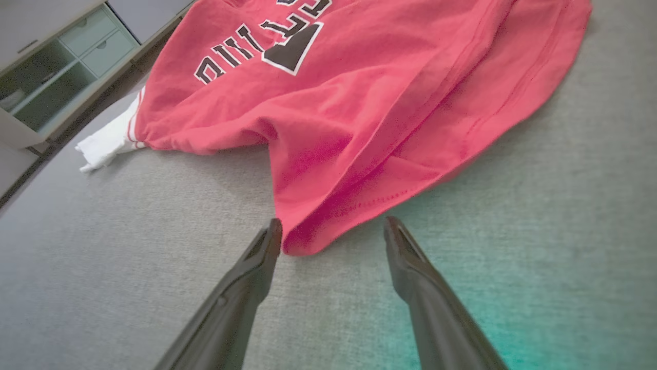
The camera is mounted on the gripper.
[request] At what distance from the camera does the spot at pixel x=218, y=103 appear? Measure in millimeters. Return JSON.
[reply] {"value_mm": 200}
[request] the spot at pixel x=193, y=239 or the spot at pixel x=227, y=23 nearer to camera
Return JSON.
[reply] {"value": "spot at pixel x=193, y=239"}
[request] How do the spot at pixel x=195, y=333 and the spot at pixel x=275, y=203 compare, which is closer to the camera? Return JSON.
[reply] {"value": "spot at pixel x=195, y=333"}
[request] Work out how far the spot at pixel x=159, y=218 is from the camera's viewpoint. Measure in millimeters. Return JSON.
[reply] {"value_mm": 176}
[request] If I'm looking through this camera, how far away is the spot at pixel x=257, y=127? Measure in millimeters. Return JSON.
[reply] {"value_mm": 130}
